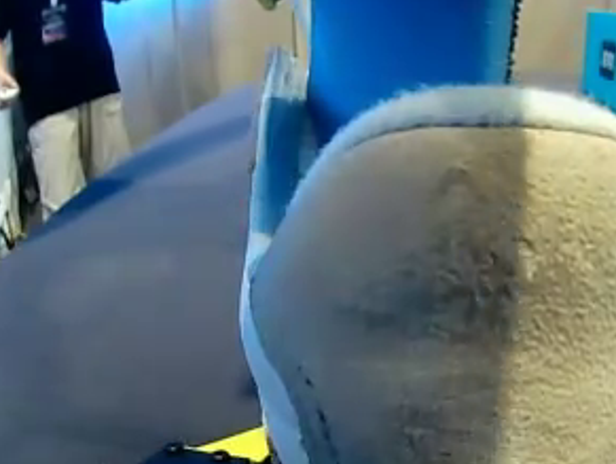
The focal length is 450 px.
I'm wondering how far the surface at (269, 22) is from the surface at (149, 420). 2.01 m.
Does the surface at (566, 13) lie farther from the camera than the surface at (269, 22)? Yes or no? No.
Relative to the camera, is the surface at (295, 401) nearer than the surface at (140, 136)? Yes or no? Yes.
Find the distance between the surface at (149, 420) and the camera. 0.17 m.
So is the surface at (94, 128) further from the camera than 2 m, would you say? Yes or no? No.
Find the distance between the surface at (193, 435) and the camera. 0.16 m.
